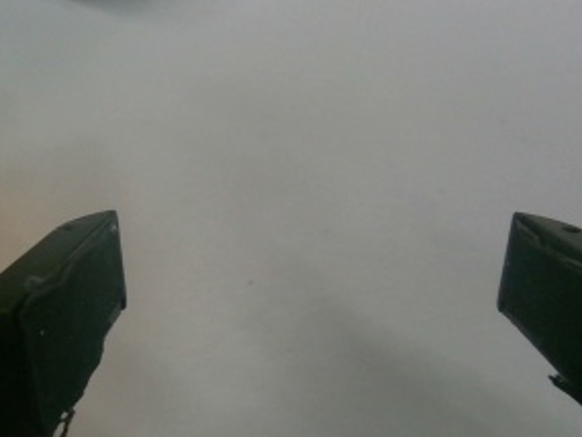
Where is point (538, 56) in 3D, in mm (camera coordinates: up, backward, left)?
(75, -205, -113)

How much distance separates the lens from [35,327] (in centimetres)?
6.2

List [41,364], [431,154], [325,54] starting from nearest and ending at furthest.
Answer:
1. [41,364]
2. [431,154]
3. [325,54]

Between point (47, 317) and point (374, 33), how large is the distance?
0.192m

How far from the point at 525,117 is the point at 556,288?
0.131 m

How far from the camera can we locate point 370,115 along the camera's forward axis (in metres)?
0.184

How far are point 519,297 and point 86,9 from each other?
8.82 inches

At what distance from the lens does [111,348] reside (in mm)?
135

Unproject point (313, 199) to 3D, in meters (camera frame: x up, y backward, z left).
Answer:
(0.007, -0.164, -0.008)

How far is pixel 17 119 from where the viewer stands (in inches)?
6.95

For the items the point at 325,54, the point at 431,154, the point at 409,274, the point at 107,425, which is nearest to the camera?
the point at 107,425

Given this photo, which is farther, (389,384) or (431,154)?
(431,154)

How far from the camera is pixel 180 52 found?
0.652ft

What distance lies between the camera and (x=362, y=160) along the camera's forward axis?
0.568 ft

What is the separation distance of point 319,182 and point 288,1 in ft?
0.358

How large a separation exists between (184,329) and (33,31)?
165mm

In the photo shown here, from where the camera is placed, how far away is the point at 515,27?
0.703 ft

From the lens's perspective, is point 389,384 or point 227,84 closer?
point 389,384

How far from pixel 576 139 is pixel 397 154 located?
2.93 inches

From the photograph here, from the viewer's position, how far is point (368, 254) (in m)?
0.154

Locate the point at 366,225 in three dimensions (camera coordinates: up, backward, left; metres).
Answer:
(-0.002, -0.159, -0.027)

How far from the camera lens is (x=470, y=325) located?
0.144 metres

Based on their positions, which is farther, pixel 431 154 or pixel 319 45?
pixel 319 45
